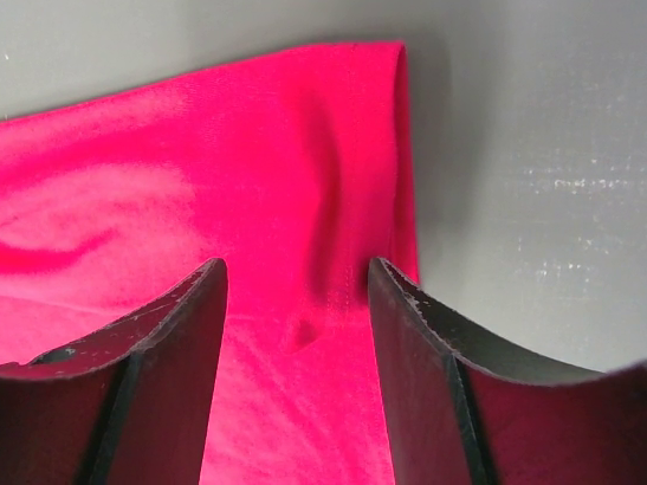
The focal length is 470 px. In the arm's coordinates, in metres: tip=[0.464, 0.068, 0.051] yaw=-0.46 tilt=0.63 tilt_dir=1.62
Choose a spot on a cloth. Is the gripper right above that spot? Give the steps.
Cloth: pixel (267, 165)
Spot straight below the gripper: (320, 239)
Gap right in the picture ~ -0.020 m
Gap up in the picture ~ 0.026 m
Picture right, in the arm's axes = (cos(yaw), sin(yaw)) = (cos(-0.46), sin(-0.46)) = (0.896, -0.444)
Picture up, in the arm's axes = (-sin(yaw), cos(yaw)) = (0.444, 0.896)
Move = gap right * picture right + gap up * picture up = -0.020 * (0.896, -0.444) + 0.026 * (0.444, 0.896) = (-0.006, 0.032) m
Target = tip + move = (0.464, 0.068) + (-0.006, 0.032) = (0.458, 0.100) m
Distance to move = sqrt((-0.006)**2 + 0.032**2) = 0.033 m
Lined up (within 0.02 m)? 0.033 >= 0.02, so no
